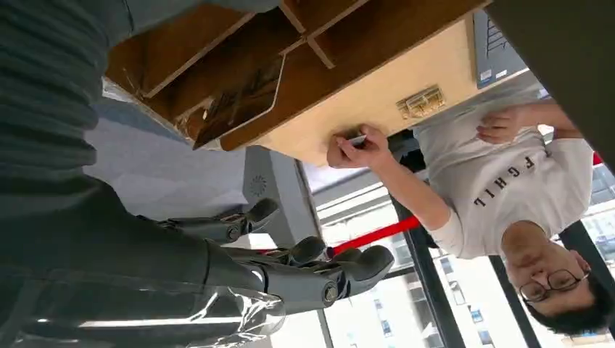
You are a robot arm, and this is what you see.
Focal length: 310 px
Q: Is the separation between the spot at (542, 274) and the camera under 100 centimetres?
A: yep
Q: Which sits further from the lens, the spot at (433, 137) or the spot at (406, 328)? Reply in plain English.
A: The spot at (406, 328) is further.
Q: How far off is the spot at (406, 307) from whoever took this picture (cm)? Reply in plain English.
A: Somewhere near 342.8 centimetres.
Q: Estimate how far the spot at (462, 38) lies from the spot at (433, 137) in the physical scene. (Unit: cm) Reply in plain English.
A: 59.2 centimetres or so.
Q: the spot at (462, 38) further from lens than the spot at (591, 114)
A: yep
Q: At what distance from the camera does the spot at (471, 288) appear (cm)? Reply in plain English.
A: 305.5 centimetres or so.
